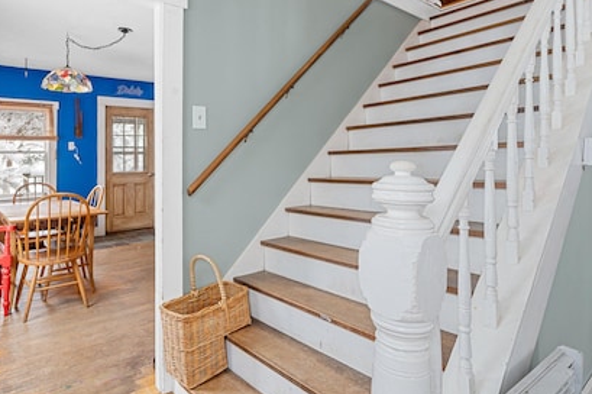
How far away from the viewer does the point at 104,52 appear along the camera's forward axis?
450cm

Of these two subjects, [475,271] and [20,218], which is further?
[20,218]

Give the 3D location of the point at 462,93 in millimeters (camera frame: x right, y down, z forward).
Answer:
(998, -640, 2521)

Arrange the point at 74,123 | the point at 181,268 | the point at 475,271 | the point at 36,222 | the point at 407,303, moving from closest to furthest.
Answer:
the point at 407,303 < the point at 475,271 < the point at 181,268 < the point at 36,222 < the point at 74,123

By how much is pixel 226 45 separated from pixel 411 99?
132 centimetres

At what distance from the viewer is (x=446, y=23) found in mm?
3347

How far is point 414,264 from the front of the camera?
81 centimetres

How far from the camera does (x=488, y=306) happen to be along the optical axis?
1371mm

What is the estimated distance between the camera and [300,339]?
1916mm

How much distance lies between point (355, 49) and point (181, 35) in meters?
1.46

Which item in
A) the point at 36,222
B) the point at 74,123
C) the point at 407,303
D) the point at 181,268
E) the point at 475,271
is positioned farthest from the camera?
the point at 74,123

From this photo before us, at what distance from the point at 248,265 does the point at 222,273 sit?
0.56ft

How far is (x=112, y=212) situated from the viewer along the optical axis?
6082mm

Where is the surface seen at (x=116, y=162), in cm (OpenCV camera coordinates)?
(-286, -54, 613)

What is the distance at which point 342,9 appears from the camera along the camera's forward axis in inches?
110

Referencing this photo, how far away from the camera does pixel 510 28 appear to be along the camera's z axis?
2777 mm

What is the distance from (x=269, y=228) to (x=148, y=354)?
3.38 ft

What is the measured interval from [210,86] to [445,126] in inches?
54.5

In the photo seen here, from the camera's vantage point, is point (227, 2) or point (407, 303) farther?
point (227, 2)

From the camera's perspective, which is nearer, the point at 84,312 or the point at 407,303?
the point at 407,303

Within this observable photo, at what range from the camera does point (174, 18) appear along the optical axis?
1878 millimetres

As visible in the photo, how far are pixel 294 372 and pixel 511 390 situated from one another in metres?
0.75

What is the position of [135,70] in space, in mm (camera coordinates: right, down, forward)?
(-2321, -1822, 5453)
